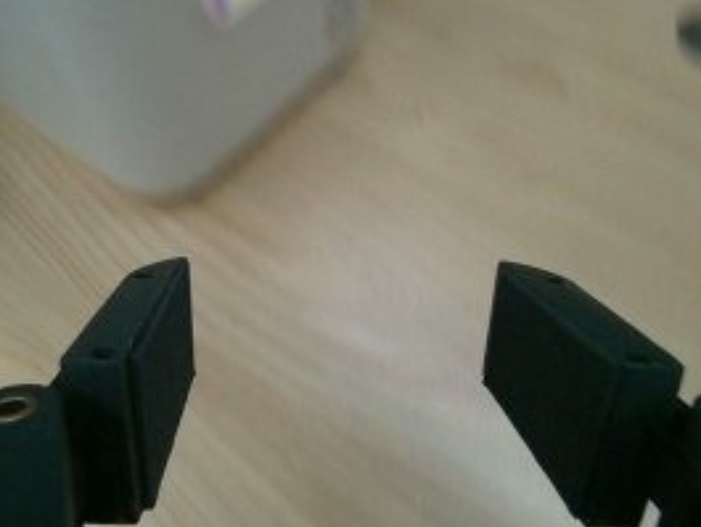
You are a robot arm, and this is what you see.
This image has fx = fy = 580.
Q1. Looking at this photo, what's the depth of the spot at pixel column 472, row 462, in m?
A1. 0.213

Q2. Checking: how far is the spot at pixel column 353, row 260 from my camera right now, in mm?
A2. 254

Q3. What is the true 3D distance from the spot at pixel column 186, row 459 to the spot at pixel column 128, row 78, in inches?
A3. 5.5

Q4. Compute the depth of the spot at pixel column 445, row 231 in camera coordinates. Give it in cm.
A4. 26.4

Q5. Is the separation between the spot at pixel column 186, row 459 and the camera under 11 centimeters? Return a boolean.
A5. false

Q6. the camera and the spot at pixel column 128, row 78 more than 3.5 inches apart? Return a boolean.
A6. true

